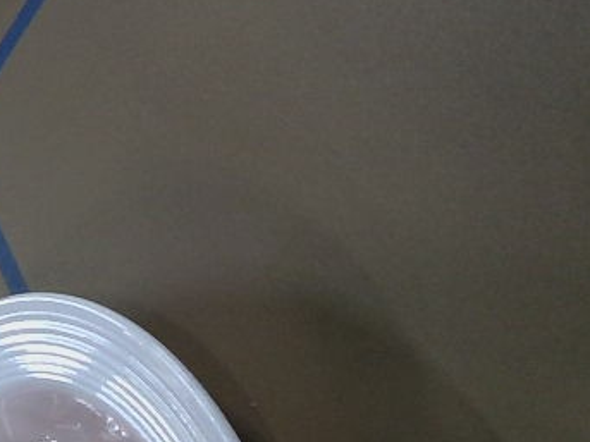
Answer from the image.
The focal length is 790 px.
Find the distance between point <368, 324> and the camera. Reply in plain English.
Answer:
Point <368, 324> sits 22.7 centimetres from the camera.
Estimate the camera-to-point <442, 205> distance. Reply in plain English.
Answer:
The range from the camera to point <442, 205> is 22.0 centimetres.
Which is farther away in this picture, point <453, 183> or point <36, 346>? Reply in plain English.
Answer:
Of point <453, 183> and point <36, 346>, the more remote from the camera is point <36, 346>.
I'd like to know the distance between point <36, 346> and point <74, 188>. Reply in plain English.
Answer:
The actual distance between point <36, 346> and point <74, 188> is close to 7.4 centimetres.
